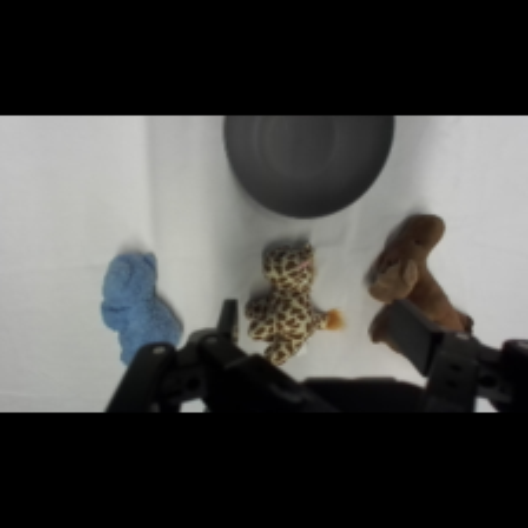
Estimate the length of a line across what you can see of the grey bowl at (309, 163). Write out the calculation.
Actual size ≈ 16.5 cm
Edges: (232, 167), (383, 167)
Size in the image = 383 - 232 = 151 px
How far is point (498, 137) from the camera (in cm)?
35.5
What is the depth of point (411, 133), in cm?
35.2
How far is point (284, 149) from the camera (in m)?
0.35
